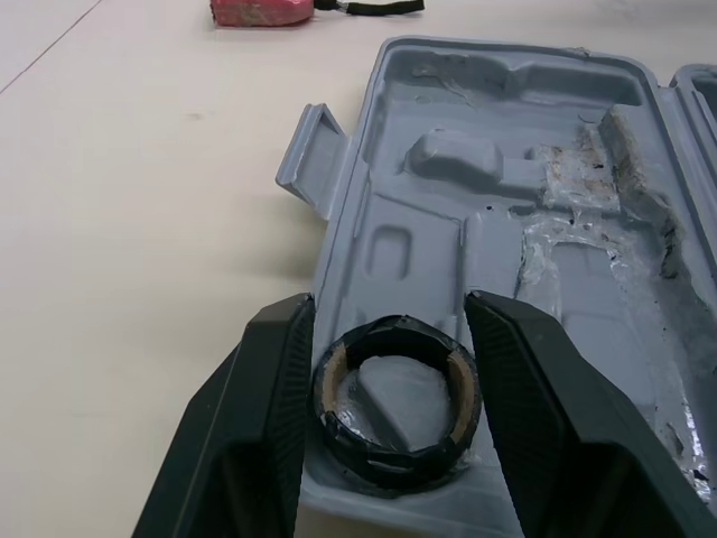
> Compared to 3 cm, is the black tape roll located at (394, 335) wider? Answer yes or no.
Yes.
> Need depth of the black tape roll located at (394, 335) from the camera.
122 mm.
